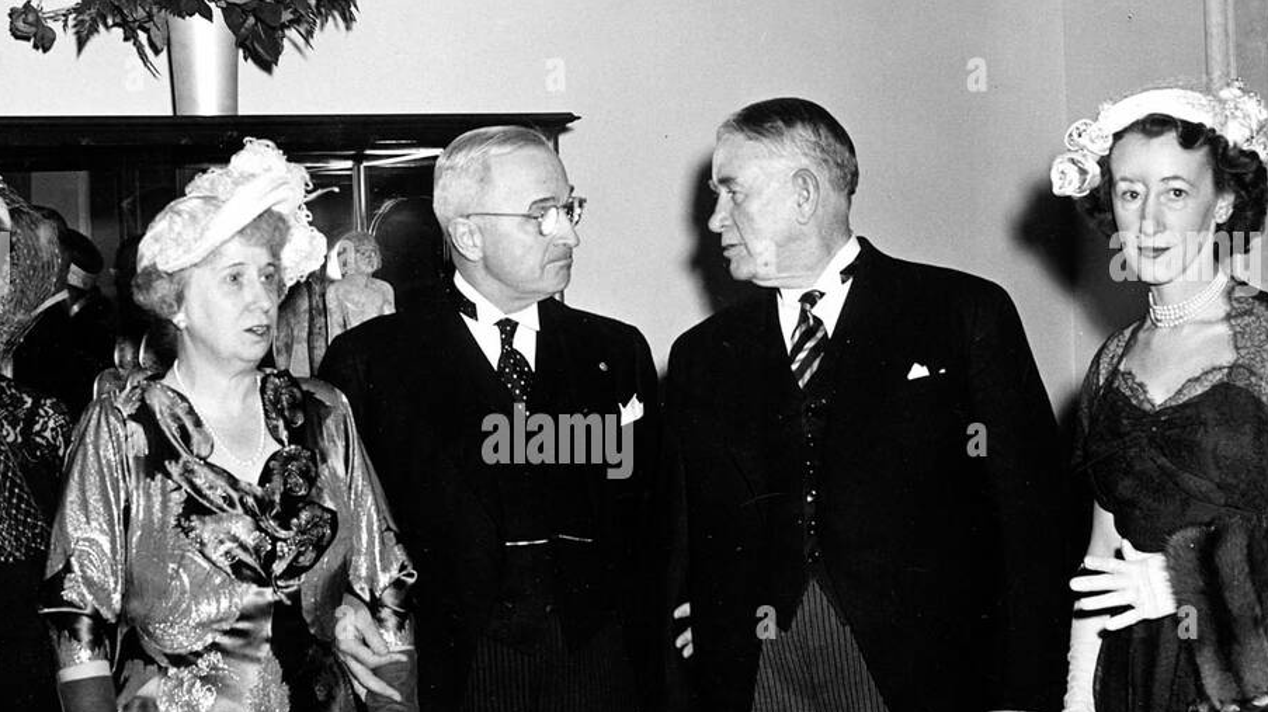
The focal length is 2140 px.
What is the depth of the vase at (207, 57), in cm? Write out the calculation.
Endpoints: (203, 17), (203, 116)
True size: about 19.0 cm
Apparent size = 116 - 17 = 99 px
Distance from the camera = focal length * true size / apparent size = 2140 * 19.0 / 99 = 410.7 cm
